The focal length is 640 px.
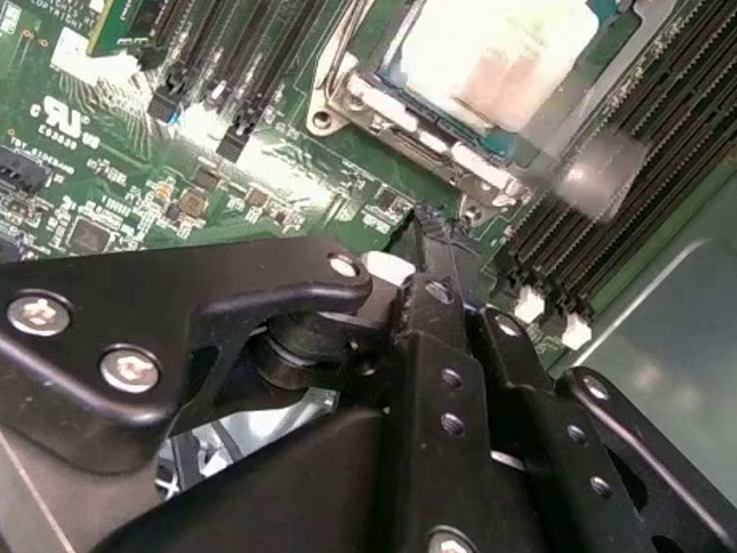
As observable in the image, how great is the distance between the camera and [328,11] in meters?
0.173

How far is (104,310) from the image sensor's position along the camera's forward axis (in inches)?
3.01

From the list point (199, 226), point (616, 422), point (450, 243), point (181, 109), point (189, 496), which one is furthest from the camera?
point (199, 226)

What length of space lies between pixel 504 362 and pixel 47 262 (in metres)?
0.074

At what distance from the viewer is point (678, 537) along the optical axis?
96 mm

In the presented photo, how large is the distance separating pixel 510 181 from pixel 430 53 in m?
0.047

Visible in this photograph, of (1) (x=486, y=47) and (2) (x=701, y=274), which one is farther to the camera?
(2) (x=701, y=274)

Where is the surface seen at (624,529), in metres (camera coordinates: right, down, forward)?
(0.032, 0.032, 0.077)

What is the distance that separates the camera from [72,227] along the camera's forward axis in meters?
0.206

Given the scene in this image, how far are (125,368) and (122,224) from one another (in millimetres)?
148

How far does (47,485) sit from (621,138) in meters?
0.178

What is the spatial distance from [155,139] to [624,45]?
139 millimetres

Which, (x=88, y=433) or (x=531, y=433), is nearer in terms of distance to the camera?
(x=88, y=433)

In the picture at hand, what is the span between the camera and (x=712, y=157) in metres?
0.191

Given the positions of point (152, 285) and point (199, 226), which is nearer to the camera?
point (152, 285)

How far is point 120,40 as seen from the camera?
155 mm

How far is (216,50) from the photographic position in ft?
0.578

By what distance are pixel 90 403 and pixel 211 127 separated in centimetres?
12.2

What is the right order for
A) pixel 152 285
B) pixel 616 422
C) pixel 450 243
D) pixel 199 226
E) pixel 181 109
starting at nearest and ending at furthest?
pixel 152 285, pixel 616 422, pixel 450 243, pixel 181 109, pixel 199 226

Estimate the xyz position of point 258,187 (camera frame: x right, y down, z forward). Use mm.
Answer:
(-34, -28, 199)

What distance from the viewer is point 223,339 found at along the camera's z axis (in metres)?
0.094

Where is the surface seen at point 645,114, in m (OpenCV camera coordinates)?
(0.083, -0.048, 0.187)

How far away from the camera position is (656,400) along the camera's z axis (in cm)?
18.6
